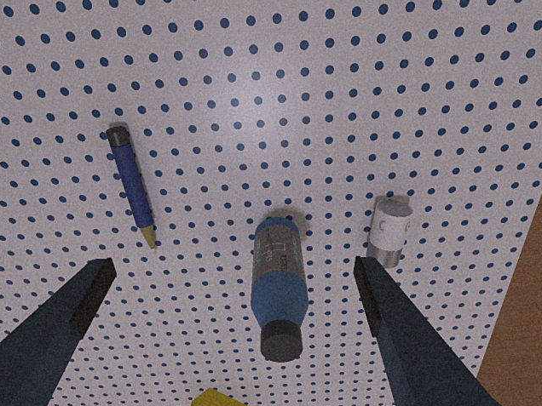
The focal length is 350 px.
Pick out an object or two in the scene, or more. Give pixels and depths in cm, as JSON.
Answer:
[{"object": "bottle", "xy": [279, 288], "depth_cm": 26.3}, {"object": "battery", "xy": [389, 231], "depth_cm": 32.1}, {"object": "marker", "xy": [132, 182], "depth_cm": 31.1}]

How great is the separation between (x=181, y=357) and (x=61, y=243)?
21.4 cm

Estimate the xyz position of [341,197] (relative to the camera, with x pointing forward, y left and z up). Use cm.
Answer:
(33.9, -6.9, 0.6)

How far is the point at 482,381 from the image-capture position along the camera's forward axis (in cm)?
159.6

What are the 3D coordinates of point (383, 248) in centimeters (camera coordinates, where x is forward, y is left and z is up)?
(33.2, -10.8, -4.4)

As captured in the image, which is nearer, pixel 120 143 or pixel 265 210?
pixel 120 143

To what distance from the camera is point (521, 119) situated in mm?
302

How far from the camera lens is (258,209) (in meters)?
0.34

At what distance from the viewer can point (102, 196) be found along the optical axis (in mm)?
336

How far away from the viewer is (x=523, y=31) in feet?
0.88

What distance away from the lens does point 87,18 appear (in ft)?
0.85

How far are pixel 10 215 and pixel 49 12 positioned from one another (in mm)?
203

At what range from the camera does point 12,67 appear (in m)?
0.28

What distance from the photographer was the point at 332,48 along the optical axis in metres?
0.27

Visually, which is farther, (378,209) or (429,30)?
(378,209)

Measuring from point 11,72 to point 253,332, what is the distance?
36.2cm

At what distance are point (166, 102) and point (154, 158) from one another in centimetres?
5.4

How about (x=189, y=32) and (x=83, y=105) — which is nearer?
(x=189, y=32)
